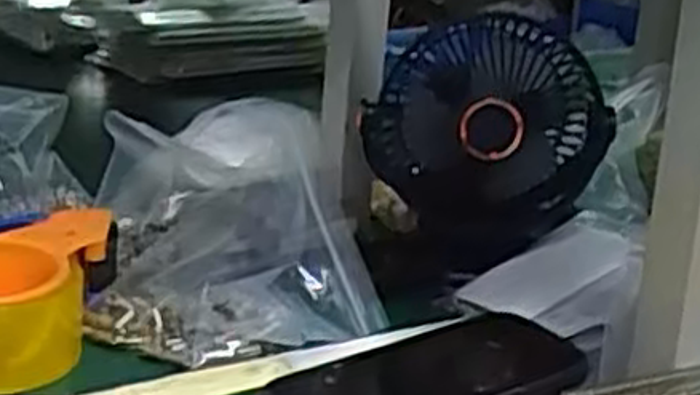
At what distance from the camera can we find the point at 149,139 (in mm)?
699

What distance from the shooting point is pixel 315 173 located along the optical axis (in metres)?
0.79

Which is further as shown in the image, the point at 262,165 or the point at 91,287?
the point at 262,165

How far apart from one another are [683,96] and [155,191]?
372 mm

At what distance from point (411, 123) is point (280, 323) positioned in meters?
0.17

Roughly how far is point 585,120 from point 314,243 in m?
0.20

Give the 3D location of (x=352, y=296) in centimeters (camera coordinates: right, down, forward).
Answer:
(0.2, 6.1, 67.7)

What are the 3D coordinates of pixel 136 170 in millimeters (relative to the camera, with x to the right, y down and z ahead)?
(-139, -18, 721)

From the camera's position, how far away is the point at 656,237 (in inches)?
21.33

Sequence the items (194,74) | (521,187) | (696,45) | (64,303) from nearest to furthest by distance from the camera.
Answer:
(696,45) < (64,303) < (521,187) < (194,74)

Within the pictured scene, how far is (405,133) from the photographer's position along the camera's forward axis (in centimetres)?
73.0

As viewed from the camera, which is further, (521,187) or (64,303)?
(521,187)

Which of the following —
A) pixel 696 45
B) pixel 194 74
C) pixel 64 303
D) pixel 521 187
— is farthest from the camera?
pixel 194 74

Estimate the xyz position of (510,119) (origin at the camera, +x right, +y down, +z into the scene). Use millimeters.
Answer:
(103, -50, 698)

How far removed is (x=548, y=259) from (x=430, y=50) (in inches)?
6.22

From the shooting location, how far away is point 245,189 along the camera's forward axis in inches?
29.85

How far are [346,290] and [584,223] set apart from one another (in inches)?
7.28

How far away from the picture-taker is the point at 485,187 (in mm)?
751

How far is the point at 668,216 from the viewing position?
1.754ft

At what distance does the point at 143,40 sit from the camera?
4.449 feet

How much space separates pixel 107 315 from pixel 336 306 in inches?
5.22

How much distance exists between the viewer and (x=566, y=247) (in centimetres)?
72.4

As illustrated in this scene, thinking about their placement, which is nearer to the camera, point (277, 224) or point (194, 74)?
point (277, 224)
